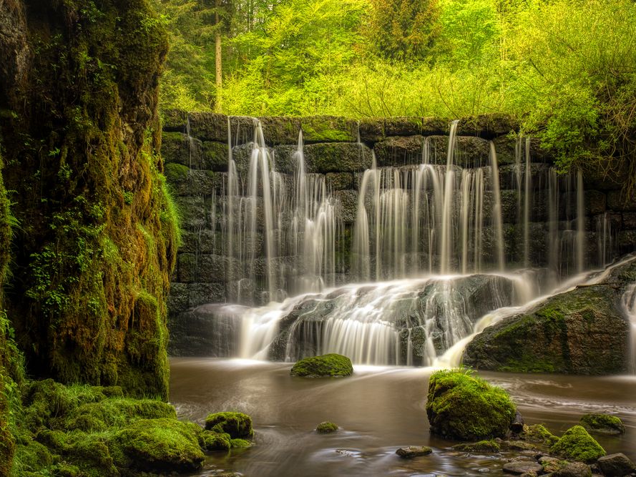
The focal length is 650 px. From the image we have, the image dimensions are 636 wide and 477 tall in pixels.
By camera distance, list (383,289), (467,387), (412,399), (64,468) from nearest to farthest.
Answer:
(64,468) → (467,387) → (412,399) → (383,289)

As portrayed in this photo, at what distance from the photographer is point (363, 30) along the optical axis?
3287 cm

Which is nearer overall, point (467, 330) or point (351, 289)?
point (467, 330)

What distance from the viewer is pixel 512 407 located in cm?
811

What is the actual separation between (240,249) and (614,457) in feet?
45.3

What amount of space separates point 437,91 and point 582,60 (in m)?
5.83

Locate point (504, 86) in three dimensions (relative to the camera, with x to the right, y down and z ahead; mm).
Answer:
(6281, -5102, 21731)

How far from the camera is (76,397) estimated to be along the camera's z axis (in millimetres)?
7439

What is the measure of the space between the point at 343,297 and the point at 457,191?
5426 millimetres

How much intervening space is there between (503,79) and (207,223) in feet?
36.2

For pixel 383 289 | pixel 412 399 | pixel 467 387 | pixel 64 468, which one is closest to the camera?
pixel 64 468

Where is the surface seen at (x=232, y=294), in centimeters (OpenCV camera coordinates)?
(-249, 162, 1877)

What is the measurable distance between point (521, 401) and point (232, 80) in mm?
22538

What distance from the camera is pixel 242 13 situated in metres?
35.3

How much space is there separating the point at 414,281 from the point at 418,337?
345cm

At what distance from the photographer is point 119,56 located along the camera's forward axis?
915cm

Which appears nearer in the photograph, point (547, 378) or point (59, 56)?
point (59, 56)

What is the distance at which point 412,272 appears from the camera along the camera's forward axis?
63.3 feet

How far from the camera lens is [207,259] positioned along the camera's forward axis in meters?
18.8

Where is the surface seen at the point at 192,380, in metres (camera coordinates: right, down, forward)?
(-2.46, 2.77, 12.62)

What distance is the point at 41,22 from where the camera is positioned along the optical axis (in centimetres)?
847

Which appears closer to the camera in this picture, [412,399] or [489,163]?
[412,399]

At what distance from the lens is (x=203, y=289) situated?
18.5 metres
